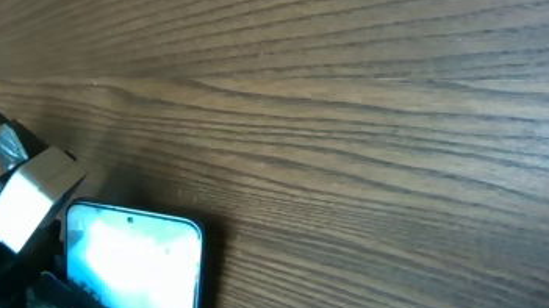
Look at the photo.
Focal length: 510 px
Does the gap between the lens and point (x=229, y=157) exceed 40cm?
No
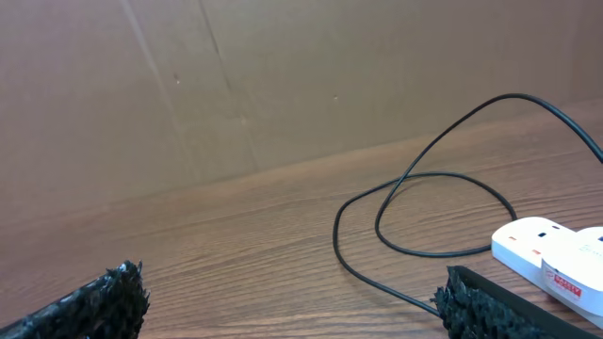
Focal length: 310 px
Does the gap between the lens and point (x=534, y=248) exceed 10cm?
Yes
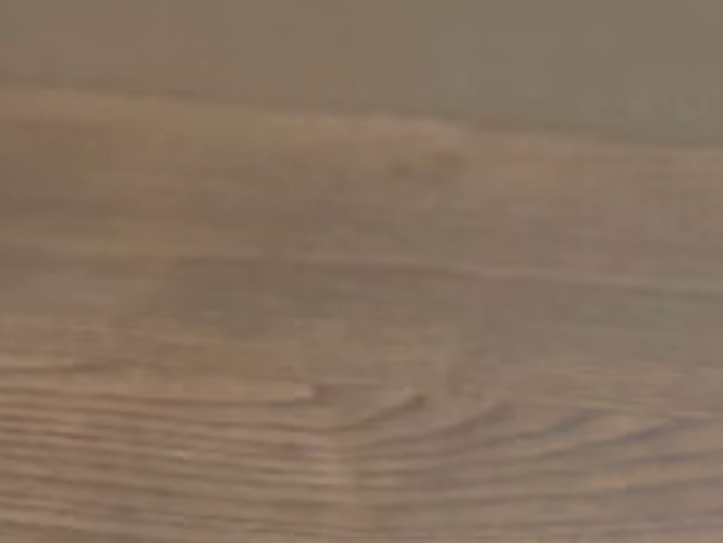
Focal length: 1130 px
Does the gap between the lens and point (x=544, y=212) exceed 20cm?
Yes
